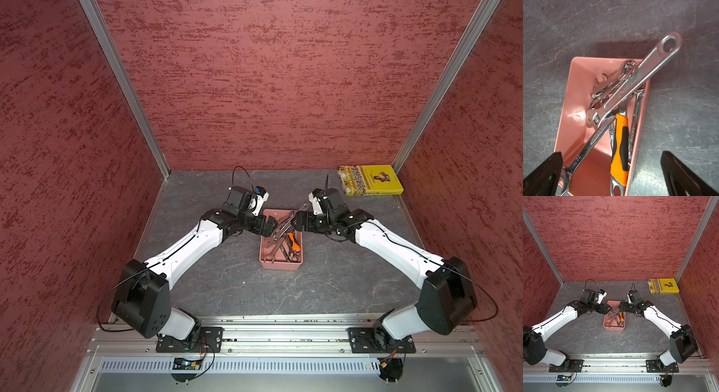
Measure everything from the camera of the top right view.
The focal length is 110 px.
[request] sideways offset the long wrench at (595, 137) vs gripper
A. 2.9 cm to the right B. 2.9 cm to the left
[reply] B.
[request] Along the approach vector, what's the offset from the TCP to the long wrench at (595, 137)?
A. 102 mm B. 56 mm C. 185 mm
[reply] A.
